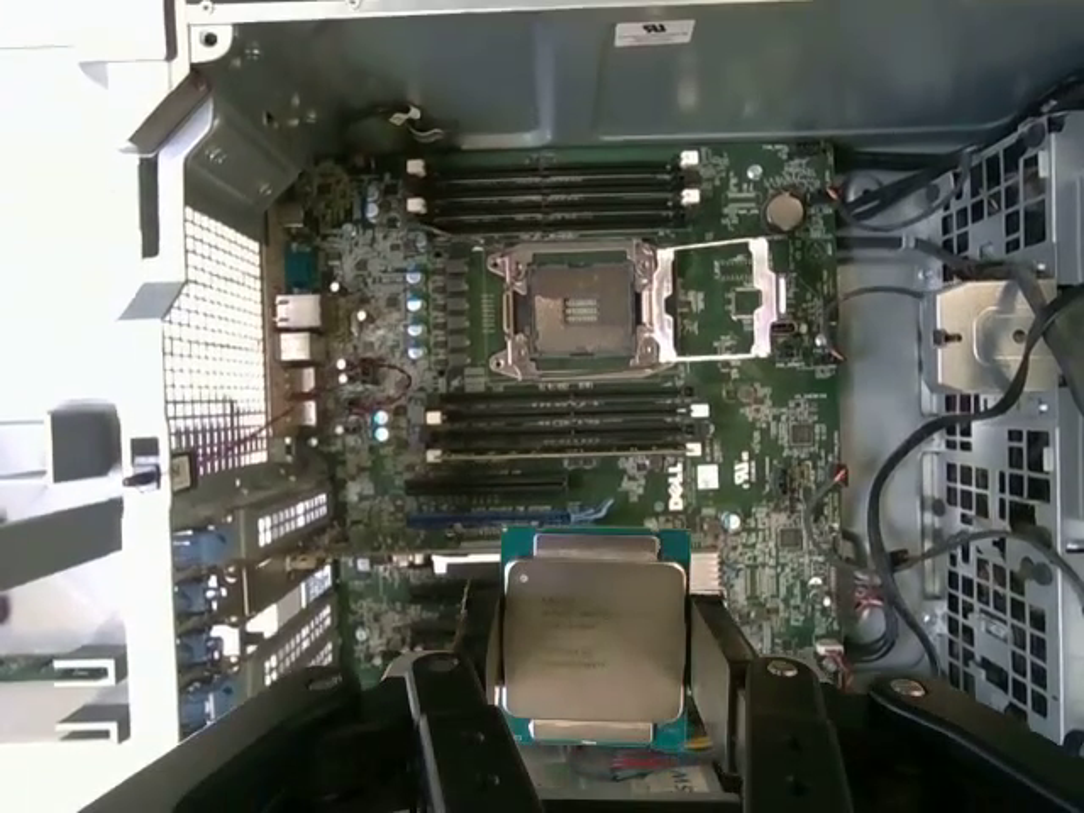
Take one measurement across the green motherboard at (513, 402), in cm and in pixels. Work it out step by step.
Physical size ≈ 28.9 cm
Opposite edges: (322, 407), (836, 396)
Size in the image = sqrt((836 - 322)^2 + (407 - 396)^2) = 514 px
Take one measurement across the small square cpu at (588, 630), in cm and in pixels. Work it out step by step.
Physical size ≈ 5.0 cm
Opposite edges: (586, 742), (591, 529)
Size in the image = sqrt((591 - 586)^2 + (742 - 529)^2) = 213 px
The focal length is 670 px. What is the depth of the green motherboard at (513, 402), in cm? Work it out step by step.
Distance from the camera = focal length * physical size / size in the image = 670 * 28.9 / 514 = 37.7 cm
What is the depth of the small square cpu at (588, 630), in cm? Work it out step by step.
Distance from the camera = focal length * physical size / size in the image = 670 * 5.0 / 213 = 15.7 cm
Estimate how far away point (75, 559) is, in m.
0.354
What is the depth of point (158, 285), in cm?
23.9
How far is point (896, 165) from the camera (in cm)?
38.7
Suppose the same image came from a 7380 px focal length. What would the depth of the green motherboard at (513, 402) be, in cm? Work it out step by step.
Distance from the camera = focal length * physical size / size in the image = 7380 * 28.9 / 514 = 414.9 cm
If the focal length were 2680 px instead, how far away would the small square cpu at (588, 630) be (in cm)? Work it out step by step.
Distance from the camera = focal length * physical size / size in the image = 2680 * 5.0 / 213 = 62.9 cm
